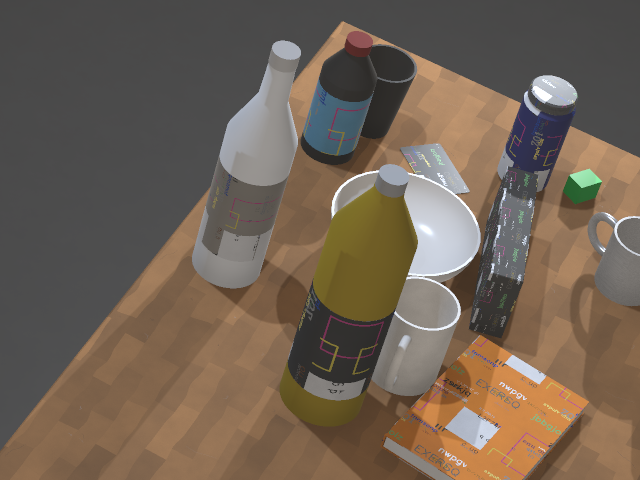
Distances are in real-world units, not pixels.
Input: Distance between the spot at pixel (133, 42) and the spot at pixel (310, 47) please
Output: 33cm
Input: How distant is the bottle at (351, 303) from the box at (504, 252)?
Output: 30cm
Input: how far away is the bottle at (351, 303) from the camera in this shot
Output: 245cm
